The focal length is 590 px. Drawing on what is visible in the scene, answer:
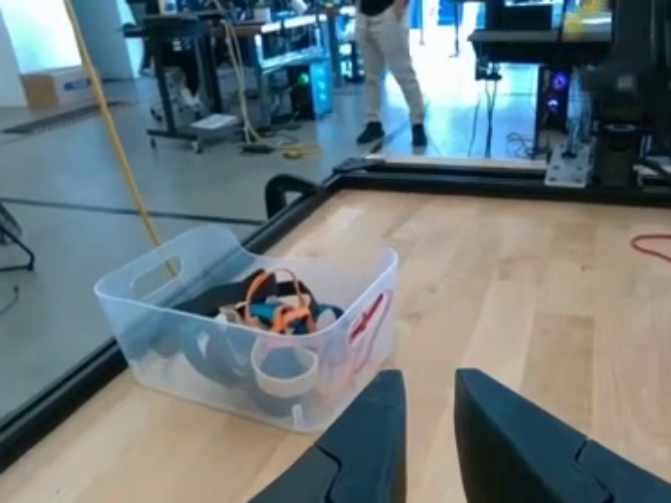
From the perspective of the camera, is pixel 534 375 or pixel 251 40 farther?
pixel 251 40

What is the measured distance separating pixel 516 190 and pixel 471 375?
0.687 meters

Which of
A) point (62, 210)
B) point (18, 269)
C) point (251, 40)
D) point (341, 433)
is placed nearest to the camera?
point (341, 433)

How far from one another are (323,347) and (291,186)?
45.0cm

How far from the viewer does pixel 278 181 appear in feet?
2.555

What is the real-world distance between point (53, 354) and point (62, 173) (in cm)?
251.7

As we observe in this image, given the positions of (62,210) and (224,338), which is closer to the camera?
(224,338)

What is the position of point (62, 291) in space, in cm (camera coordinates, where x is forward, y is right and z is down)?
(253.1, -115.3, 17.1)

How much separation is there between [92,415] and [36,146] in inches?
205.25

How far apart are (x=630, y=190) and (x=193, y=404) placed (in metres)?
0.566

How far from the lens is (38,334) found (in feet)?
7.274

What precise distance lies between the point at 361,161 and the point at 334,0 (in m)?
4.438

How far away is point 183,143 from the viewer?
15.658 ft

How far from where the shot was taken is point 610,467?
6.3 centimetres

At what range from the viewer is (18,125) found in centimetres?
552.6

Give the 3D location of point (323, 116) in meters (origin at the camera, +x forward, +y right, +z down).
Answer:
(5.131, -0.092, -1.162)

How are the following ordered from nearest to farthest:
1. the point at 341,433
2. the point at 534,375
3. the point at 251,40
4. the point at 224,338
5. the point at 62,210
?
1. the point at 341,433
2. the point at 224,338
3. the point at 534,375
4. the point at 62,210
5. the point at 251,40

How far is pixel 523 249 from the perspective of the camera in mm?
604

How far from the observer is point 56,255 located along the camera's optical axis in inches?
114.96

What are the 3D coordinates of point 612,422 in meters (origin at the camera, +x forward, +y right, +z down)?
(0.357, 0.178, 0.110)

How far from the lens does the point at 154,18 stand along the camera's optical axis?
4.179 metres

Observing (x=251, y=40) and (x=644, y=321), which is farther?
(x=251, y=40)

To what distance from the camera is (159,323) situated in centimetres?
38.8
